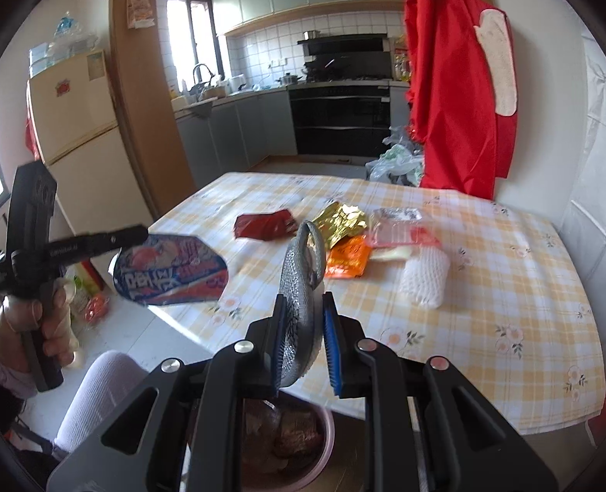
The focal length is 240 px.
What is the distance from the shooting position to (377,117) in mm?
1682

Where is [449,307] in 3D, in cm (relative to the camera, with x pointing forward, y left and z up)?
(31.2, -22.7, -9.6)

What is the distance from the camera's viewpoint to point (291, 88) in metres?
1.772

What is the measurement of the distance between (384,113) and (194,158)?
4.915ft

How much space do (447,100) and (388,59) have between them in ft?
6.223

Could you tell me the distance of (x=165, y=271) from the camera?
0.209 metres

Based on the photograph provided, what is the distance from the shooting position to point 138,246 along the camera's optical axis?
0.641 feet

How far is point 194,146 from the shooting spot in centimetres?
141.8

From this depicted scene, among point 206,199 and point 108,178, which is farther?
point 108,178

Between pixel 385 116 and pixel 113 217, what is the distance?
6.656ft

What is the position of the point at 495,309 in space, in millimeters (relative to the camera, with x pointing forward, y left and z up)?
(283, -312, -106)

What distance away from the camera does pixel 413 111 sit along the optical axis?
0.499 metres

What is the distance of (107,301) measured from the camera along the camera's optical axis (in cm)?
101.0

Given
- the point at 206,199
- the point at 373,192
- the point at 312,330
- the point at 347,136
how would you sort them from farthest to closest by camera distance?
the point at 347,136, the point at 206,199, the point at 373,192, the point at 312,330

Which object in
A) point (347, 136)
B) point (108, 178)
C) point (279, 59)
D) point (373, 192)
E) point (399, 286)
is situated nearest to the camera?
point (399, 286)

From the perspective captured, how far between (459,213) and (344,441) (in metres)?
0.656

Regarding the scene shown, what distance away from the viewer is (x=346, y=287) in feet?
1.234

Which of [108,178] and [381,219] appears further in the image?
[108,178]

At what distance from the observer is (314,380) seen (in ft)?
0.864

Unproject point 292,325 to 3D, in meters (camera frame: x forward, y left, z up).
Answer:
(0.112, 0.005, -0.039)

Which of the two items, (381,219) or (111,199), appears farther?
(111,199)

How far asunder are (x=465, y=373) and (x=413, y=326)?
0.108 meters

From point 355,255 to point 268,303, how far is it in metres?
0.166
